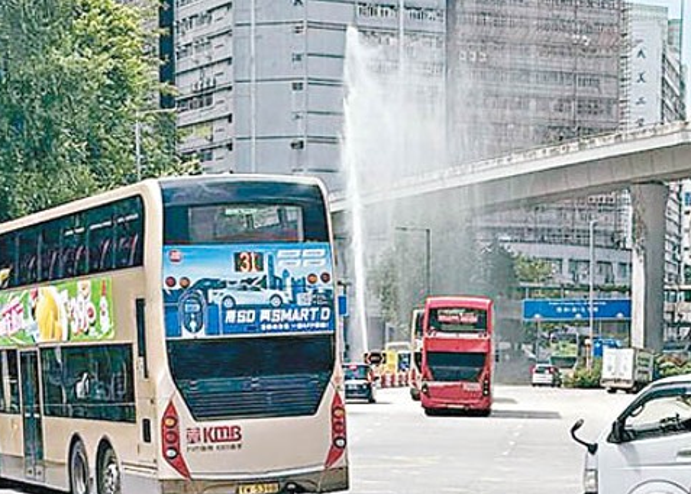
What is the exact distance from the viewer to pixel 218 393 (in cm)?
1916

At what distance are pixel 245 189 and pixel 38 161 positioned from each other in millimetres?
25651

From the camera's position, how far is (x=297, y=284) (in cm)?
1968

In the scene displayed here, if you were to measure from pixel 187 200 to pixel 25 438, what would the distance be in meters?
6.57

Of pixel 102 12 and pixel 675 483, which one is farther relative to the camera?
pixel 102 12

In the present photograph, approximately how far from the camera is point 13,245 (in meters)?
24.3

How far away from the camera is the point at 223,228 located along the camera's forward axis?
1944 centimetres

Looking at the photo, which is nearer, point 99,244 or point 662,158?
point 99,244

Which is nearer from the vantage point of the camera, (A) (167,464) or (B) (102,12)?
(A) (167,464)

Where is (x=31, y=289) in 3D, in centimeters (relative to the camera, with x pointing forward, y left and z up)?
(2337, 446, -60)

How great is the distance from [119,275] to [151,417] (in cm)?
190

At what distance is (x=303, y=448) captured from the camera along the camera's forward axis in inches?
769

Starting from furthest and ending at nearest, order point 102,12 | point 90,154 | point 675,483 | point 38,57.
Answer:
point 102,12, point 90,154, point 38,57, point 675,483

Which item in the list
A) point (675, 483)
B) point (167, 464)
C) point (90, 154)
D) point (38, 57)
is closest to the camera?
point (675, 483)

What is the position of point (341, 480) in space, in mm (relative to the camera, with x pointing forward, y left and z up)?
(19797, 52, -2796)

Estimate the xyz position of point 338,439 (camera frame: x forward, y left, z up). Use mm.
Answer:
(19815, 87, -2312)

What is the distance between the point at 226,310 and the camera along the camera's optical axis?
19.3 metres

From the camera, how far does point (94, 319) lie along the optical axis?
20.9 m

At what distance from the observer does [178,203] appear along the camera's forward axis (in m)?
19.2

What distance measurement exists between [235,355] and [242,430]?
2.89ft

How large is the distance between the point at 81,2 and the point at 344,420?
45.8m

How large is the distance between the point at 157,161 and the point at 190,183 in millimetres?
44124

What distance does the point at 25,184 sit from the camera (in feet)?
144
